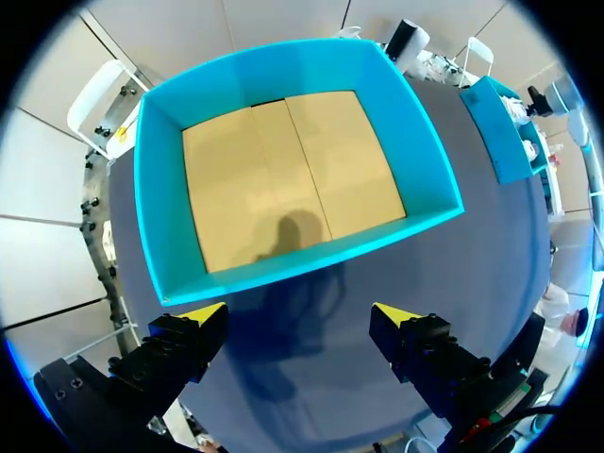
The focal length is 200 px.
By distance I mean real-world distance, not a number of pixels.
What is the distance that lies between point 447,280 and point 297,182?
366 mm

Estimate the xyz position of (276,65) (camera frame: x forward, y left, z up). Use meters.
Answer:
(0.227, 0.036, 0.253)

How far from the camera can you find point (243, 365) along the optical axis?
0.30 meters

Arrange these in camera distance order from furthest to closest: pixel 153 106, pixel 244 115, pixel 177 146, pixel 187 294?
pixel 244 115
pixel 177 146
pixel 153 106
pixel 187 294

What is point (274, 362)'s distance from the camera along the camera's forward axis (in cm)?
30.7

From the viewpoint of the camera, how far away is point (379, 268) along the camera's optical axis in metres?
0.32

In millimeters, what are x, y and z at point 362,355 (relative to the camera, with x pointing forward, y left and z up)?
(314, -119, -237)

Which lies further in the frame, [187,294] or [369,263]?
[369,263]

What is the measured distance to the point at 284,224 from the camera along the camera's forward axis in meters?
0.31

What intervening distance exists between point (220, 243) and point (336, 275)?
196 millimetres

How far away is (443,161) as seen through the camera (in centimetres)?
19.2

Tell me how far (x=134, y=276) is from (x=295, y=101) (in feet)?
1.56

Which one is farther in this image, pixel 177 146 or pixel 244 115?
pixel 244 115

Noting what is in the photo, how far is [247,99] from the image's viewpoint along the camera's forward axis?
0.962 ft

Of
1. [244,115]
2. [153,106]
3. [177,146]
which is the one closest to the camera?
[153,106]

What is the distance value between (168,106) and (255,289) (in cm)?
33.8

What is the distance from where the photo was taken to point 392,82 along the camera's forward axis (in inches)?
8.32

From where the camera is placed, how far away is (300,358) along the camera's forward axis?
0.31 meters

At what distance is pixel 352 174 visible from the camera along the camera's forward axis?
0.32m

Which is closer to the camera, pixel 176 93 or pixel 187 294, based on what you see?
pixel 187 294

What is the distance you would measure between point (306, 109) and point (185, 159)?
24.0cm

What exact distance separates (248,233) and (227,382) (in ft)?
1.02

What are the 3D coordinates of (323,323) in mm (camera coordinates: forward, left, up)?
(314, -39, -157)
